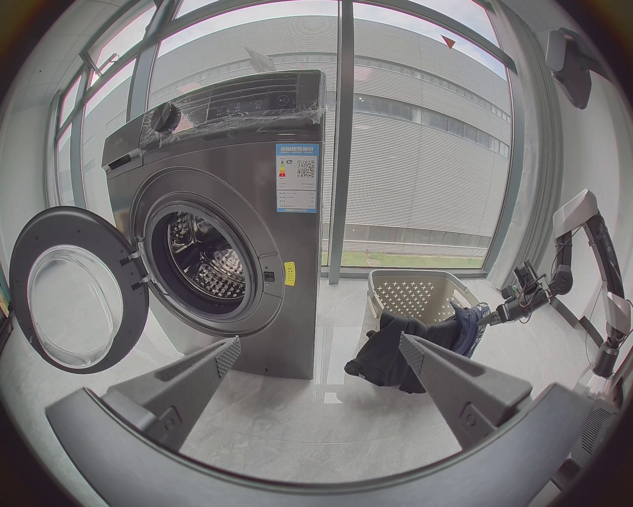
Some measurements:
I want to know how far pixel (280,347) is from pixel (431,335). Give it in centimeters. Answer in a sentence. Answer: In the real scene, pixel (280,347) and pixel (431,335) are separated by 42.4 centimeters, point to point.
Tell me the distance between the camera and pixel (446,328). Give it in centimeters. Answer in a sentence. Answer: In this image, the depth of pixel (446,328) is roughly 38.8 centimeters.
Could you figure out which of pixel (280,347) and pixel (363,251) is farther away? Answer in a sentence. Answer: Of pixel (280,347) and pixel (363,251), the one with the larger depth is pixel (363,251).
How far does pixel (164,240) sit from pixel (363,251)? Give it in centimeters. Tell me briefly. Answer: Going straight from pixel (363,251) to pixel (164,240) covers 110.5 centimeters.
Assess if pixel (431,335) is at a larger distance from the camera than pixel (339,273). Answer: no
distance from camera to pixel (429,314)? Give it in centimeters. Tell me briefly. Answer: The image puts pixel (429,314) at a depth of 66.0 centimeters.
What's the depth of pixel (164,240) in this frame? Give it in centimeters. Tell me briefly. Answer: The range from the camera to pixel (164,240) is 38.2 centimeters.
